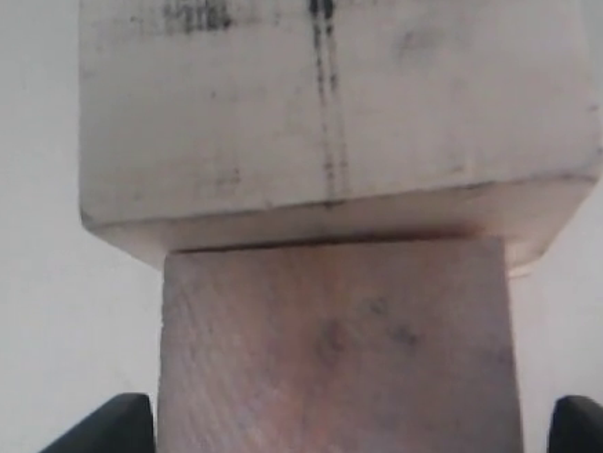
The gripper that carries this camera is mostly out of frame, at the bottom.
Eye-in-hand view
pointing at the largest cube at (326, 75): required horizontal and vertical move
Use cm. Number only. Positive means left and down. 0.5, -6.3
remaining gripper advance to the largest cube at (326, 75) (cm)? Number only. 0.6
